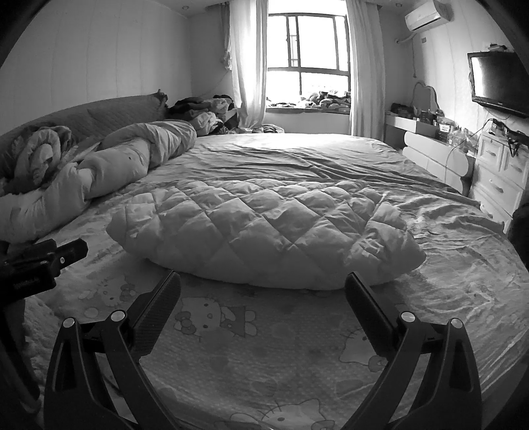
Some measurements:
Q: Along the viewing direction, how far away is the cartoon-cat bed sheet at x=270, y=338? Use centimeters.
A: 22.5
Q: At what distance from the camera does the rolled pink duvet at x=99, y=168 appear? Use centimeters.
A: 65.9
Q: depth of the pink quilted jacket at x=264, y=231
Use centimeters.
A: 29.0
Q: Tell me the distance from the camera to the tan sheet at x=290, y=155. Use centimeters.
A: 98.0
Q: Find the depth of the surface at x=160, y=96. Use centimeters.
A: 178.3
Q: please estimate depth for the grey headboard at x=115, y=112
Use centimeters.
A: 123.3
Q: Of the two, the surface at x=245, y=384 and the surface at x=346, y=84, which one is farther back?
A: surface at x=346, y=84
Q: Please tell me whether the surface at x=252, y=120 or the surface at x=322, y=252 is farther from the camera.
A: surface at x=252, y=120
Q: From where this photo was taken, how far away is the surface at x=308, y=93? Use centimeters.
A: 274.8
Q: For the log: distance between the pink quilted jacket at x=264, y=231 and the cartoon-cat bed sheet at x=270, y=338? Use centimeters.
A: 14.8
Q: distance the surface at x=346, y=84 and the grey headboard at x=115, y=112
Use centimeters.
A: 340.0
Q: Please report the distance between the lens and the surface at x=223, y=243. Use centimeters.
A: 28.9
